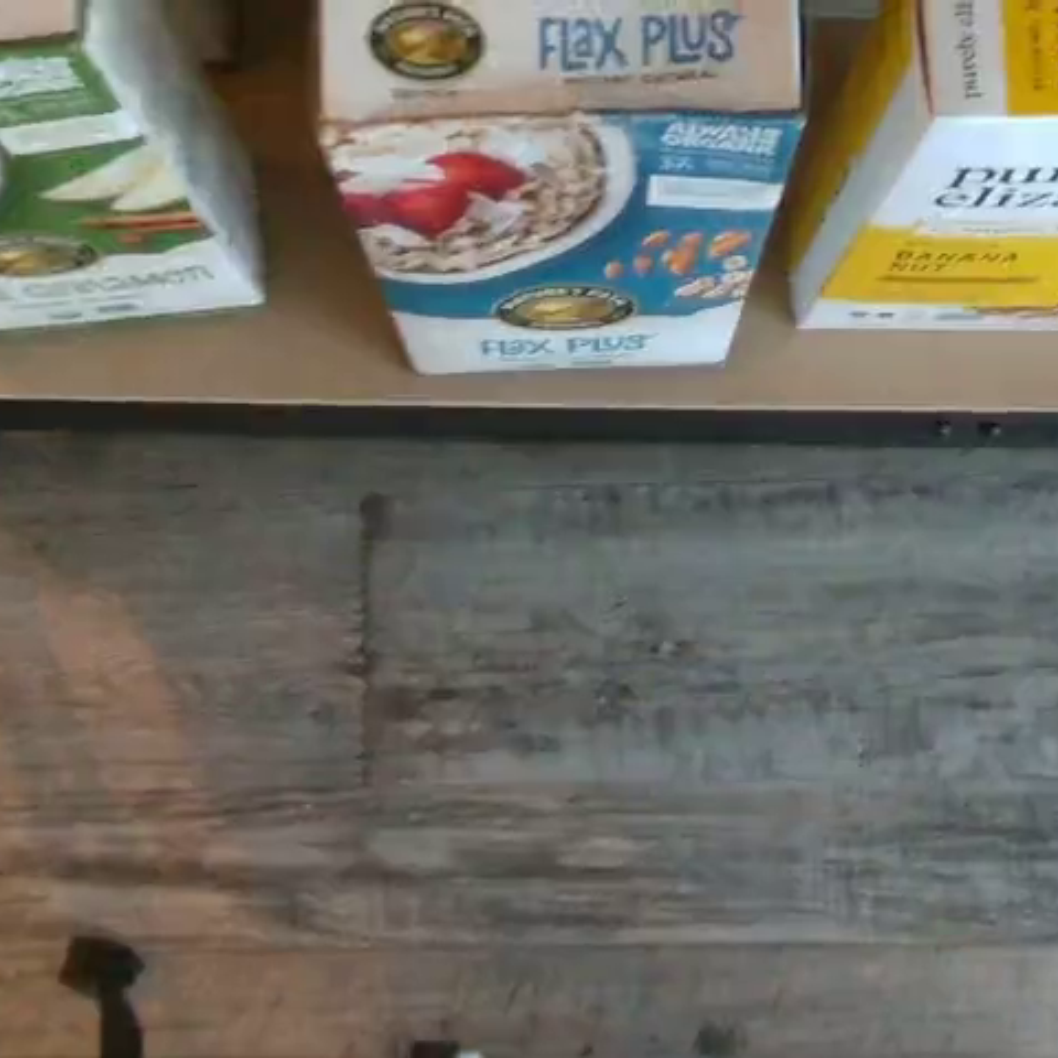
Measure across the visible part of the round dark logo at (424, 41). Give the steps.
True size ~ 2.9 cm
Opposite edges: (369, 41), (483, 41)
Apparent size = 483 - 369 = 114 px
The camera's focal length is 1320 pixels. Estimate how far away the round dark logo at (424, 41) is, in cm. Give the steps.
Depth = focal length * true size / apparent size = 1320 * 2.9 / 114 = 33.6 cm
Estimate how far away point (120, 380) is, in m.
0.536
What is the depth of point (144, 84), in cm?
38.7
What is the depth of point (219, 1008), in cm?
58.7
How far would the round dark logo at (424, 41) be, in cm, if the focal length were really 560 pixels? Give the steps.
Depth = focal length * true size / apparent size = 560 * 2.9 / 114 = 14.2 cm
